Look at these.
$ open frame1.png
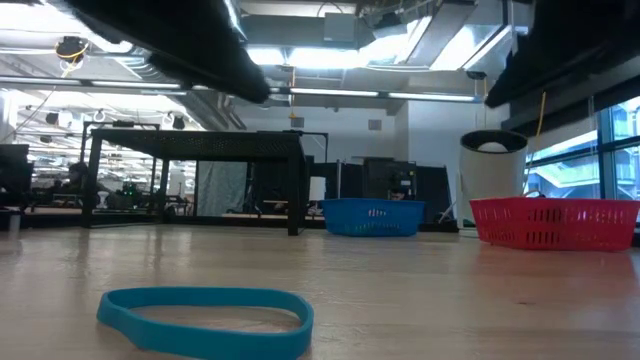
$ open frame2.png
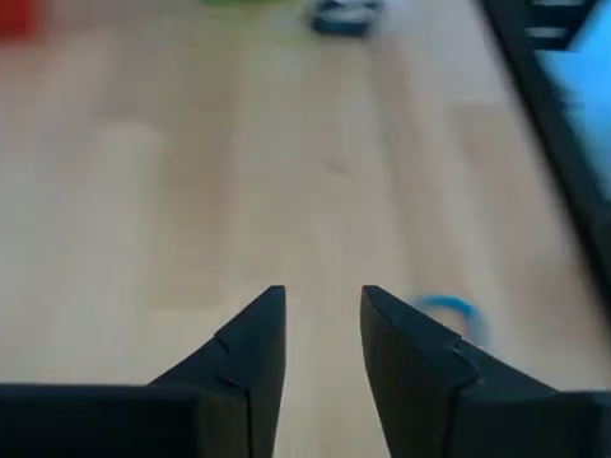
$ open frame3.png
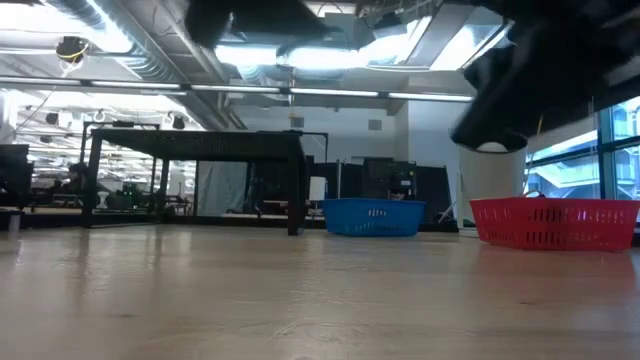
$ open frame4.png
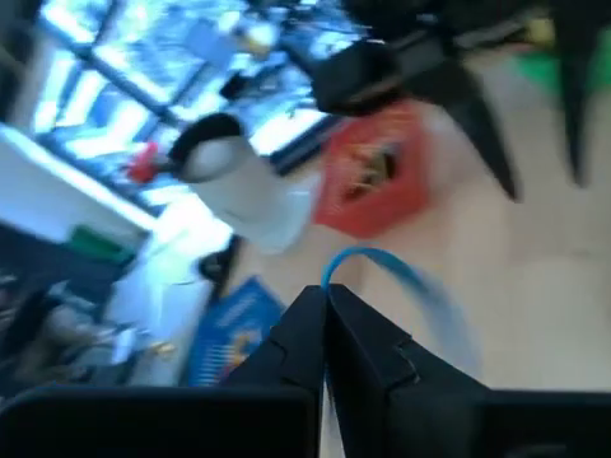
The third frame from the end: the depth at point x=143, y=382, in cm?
roughly 18.6 centimeters
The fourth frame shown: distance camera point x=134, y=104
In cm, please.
roughly 382.9 centimeters
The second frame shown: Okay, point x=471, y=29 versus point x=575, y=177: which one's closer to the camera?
point x=575, y=177
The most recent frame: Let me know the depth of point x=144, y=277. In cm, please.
roughly 412.8 centimeters
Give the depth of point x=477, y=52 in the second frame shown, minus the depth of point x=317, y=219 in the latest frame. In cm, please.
-12.1 centimeters
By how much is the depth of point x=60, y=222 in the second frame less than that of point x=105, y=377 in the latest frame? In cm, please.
297.1 centimeters
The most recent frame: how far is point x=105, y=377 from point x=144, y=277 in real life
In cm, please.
roughly 115.8 centimeters
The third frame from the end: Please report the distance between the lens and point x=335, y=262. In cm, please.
roughly 22.0 centimeters
